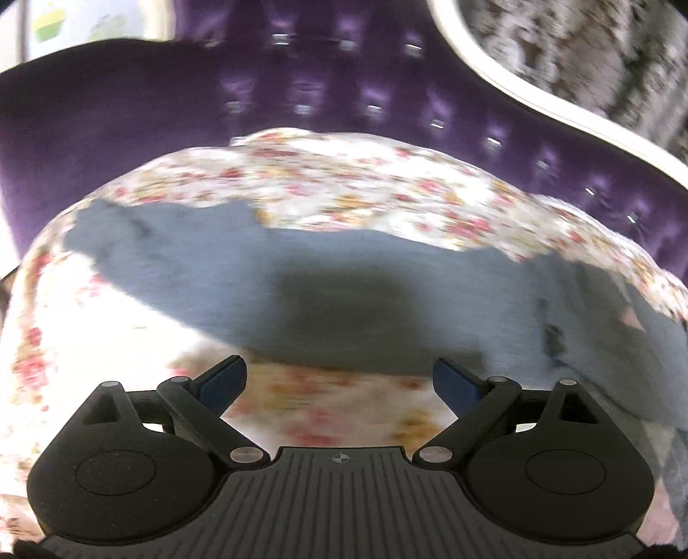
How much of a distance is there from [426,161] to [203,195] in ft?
0.83

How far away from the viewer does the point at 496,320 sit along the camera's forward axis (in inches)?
7.98

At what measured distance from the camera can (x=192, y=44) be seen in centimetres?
30.6

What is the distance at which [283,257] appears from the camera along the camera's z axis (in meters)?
0.21

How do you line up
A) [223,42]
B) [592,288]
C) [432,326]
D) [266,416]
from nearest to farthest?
[266,416] < [432,326] < [592,288] < [223,42]

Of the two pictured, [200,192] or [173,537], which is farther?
[200,192]

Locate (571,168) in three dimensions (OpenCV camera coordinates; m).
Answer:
(0.356, -0.180, 0.370)

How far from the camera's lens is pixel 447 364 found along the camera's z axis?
0.12 metres

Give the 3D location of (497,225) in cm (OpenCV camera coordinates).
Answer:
(16.7, -6.5, 30.6)

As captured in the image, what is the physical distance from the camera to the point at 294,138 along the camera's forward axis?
396 millimetres

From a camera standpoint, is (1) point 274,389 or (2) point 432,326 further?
(2) point 432,326

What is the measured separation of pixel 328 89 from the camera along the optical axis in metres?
0.41

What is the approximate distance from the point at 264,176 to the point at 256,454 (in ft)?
0.94

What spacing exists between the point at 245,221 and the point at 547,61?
548mm

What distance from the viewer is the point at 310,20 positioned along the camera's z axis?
1.091ft

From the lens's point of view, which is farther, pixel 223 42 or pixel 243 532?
pixel 223 42

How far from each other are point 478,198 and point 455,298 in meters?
0.18

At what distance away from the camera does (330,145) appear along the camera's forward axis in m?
0.38

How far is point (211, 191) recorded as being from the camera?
0.902 feet

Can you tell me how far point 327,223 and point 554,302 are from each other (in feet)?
0.66

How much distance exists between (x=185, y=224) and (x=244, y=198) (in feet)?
0.22

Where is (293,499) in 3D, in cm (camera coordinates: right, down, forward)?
(-0.8, 3.8, 4.8)

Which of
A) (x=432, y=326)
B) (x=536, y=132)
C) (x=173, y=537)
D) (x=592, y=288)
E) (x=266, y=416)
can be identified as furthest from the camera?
(x=536, y=132)
